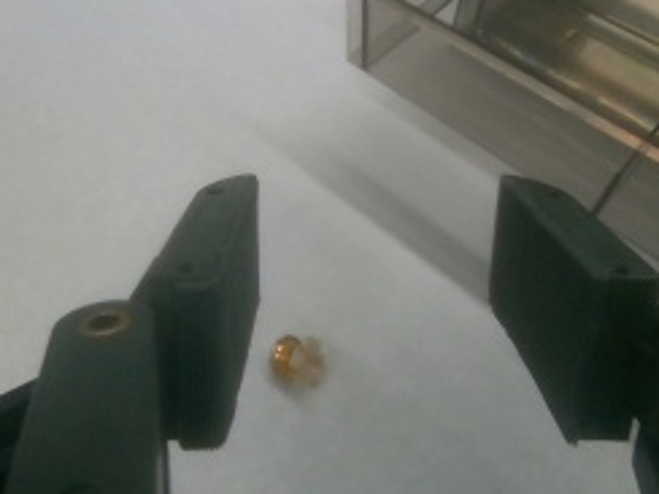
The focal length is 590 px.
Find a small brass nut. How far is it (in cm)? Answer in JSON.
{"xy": [295, 357], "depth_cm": 14.8}
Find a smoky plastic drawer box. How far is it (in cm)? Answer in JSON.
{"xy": [633, 20], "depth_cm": 17.3}
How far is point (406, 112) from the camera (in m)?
0.20
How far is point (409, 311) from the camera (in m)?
0.16
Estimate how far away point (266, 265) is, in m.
0.17
